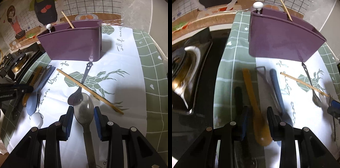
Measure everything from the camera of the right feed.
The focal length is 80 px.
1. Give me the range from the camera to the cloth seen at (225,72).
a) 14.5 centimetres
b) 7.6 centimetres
a
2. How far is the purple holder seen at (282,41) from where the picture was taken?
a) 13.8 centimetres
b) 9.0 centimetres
a
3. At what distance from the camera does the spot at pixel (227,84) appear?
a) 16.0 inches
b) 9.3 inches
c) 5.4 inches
c
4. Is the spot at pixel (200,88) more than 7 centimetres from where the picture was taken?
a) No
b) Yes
b
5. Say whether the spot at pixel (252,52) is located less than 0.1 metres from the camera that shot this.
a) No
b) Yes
a
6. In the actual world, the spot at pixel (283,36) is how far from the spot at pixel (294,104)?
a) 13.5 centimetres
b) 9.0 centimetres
a
